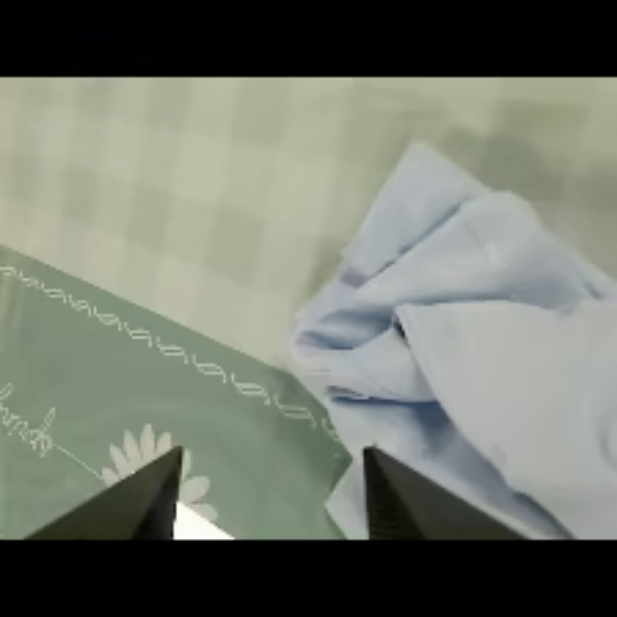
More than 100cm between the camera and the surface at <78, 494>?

No.

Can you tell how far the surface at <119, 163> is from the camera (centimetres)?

Close to 50.0cm.

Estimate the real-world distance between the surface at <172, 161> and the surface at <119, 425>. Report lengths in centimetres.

Around 21.0cm.

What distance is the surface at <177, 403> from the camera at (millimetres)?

It's 464mm away.

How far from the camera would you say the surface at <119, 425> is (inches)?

It's about 20.0in away.

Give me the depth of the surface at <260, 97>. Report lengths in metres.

0.407m.

